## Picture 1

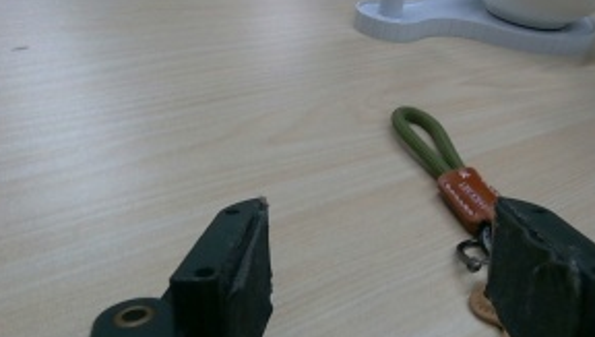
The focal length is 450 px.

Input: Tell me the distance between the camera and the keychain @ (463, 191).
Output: 20.3 centimetres
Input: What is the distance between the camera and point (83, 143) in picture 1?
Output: 22.7 centimetres
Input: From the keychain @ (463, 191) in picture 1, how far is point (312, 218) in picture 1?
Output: 7.2 centimetres
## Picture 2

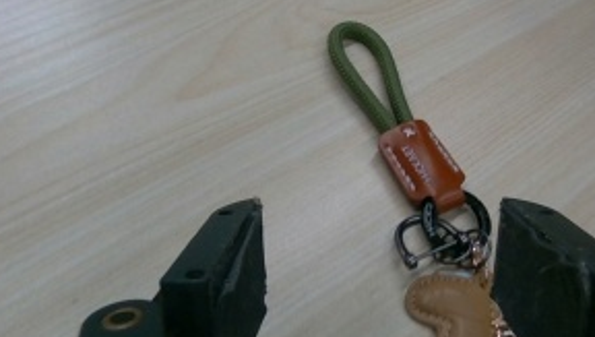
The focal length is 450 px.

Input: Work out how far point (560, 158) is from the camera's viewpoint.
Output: 19.7 centimetres
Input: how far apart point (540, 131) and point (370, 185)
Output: 9.1 centimetres
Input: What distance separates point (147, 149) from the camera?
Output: 19.0 centimetres
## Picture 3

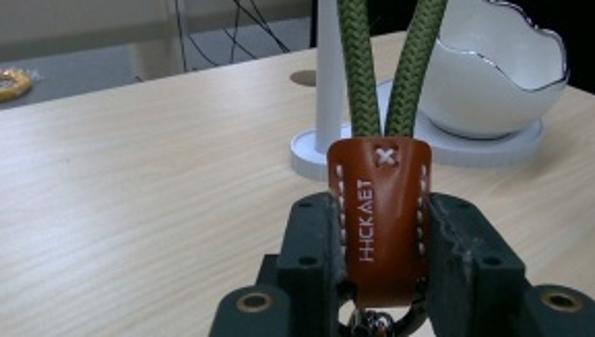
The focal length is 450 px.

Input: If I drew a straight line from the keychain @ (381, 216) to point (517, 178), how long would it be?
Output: 29.8 centimetres
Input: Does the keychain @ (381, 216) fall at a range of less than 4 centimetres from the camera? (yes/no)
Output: no
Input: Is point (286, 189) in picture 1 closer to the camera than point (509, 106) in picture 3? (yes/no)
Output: yes
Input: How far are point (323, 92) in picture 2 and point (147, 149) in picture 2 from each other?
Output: 8.0 centimetres
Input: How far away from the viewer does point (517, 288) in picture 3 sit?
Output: 6.9 centimetres
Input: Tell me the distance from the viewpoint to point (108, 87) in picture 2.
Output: 20.5 centimetres
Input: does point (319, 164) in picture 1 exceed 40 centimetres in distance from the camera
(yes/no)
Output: no
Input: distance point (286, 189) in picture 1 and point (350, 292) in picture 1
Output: 6.6 centimetres
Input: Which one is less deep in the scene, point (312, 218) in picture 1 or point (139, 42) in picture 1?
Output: point (312, 218) in picture 1
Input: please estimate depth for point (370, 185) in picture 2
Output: 18.6 centimetres
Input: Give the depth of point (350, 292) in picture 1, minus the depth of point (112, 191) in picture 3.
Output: -15.7 centimetres
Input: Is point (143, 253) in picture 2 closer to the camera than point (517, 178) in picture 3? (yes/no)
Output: yes
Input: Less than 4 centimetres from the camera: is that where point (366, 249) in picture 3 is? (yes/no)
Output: no
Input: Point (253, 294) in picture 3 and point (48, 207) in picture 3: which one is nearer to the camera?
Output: point (253, 294) in picture 3
